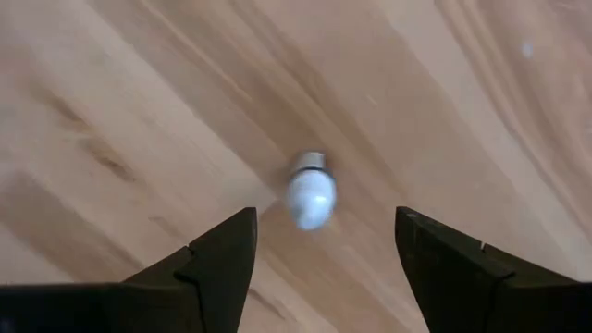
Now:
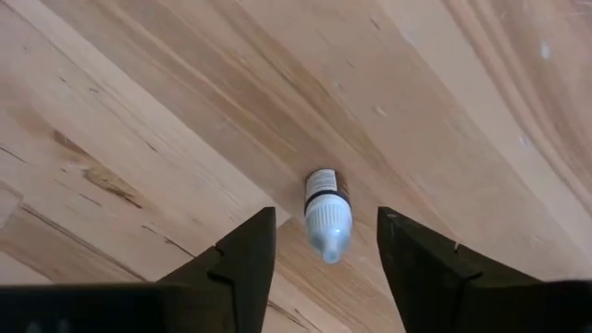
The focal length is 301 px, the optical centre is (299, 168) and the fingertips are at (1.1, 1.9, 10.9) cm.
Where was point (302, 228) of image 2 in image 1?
[287, 212]
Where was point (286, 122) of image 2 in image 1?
[279, 103]
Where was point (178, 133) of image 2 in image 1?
[176, 109]
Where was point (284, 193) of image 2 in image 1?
[272, 175]
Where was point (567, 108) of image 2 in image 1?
[549, 108]
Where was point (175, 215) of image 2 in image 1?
[163, 189]
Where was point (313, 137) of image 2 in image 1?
[303, 119]
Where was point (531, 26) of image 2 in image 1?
[513, 24]
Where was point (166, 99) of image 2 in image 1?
[167, 74]
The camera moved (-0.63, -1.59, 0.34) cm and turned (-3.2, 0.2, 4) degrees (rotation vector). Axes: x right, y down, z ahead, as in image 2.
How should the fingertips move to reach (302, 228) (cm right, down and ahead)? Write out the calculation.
In image 1: (287, 212)
Lens distortion: small
Without the rotation = (287, 212) rotated by (3.2, -0.2, -4) degrees = (289, 196)
Disparity in y = 196 − 228 = -32 px
Pixels from centre = 196 − 168 = 28 px
Depth = (focal length × move down − pixels from centre × move ahead) ÷ disparity = (301 × (-1.59) − 28 × 0.34) ÷ (-32) = (-478.59 − 9.52) ÷ (-32) = -488.11 ÷ (-32) = 15.3 cm
Right of the camera = (x − centre x) × depth ÷ focal length = (302 − 299) × 15.3 ÷ 301 = 0.2 cm
Down from the camera = (y − centre y) × depth ÷ focal length = (228 − 168) × 15.3 ÷ 301 = 3.0 cm
Offset = (right, down, depth) − fingertips = (0.2, 3.0, 15.3) − (1.1, 1.9, 10.9) = (-0.9, 1.1, 4.4) cm
Between the fingers? no
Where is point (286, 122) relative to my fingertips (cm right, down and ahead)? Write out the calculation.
In image 1: (279, 103)
Lens distortion: small
Without the rotation = (279, 103) rotated by (3.2, -0.2, -4) degrees = (273, 87)
Disparity in y = 87 − 122 = -35 px
Pixels from centre = 87 − 168 = -81 px
Depth = (focal length × move down − pixels from centre × move ahead) ÷ disparity = (301 × (-1.59) − (-81) × 0.34) ÷ (-35) = (-478.59 − (-27.54)) ÷ (-35) = -451.05 ÷ (-35) = 12.9 cm
Right of the camera = (x − centre x) × depth ÷ focal length = (286 − 299) × 12.9 ÷ 301 = -0.6 cm
Down from the camera = (y − centre y) × depth ÷ focal length = (122 − 168) × 12.9 ÷ 301 = -2.0 cm
Offset = (right, down, depth) − fingertips = (-0.6, -2.0, 12.9) − (1.1, 1.9, 10.9) = (-1.7, -3.9, 2.0) cm
Between the fingers? no
